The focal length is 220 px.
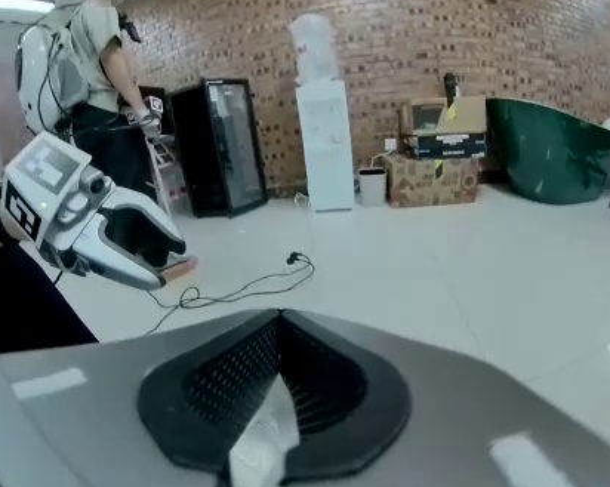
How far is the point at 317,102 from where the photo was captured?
121.0cm

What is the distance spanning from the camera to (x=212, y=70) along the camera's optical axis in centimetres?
147.6

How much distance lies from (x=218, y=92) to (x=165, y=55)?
95.1 centimetres

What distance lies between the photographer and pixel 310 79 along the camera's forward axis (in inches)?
46.37

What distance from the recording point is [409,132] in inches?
53.83

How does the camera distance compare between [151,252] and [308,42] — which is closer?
[151,252]

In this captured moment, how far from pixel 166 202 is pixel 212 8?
1822mm

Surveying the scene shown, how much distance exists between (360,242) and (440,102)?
3.454 feet

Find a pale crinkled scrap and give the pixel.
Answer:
(256,453)

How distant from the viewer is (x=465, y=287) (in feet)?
2.52

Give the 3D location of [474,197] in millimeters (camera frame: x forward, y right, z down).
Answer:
(1373, 1205, -276)

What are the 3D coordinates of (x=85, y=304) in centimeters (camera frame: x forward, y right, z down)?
(82.9, -108.2, 36.3)

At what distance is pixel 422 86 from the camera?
1387 millimetres

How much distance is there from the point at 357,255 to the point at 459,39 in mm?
1899

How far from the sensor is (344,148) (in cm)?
133.3

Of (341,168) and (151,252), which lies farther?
(341,168)

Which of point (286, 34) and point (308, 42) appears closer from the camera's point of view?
point (308, 42)

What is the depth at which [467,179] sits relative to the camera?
1.32m
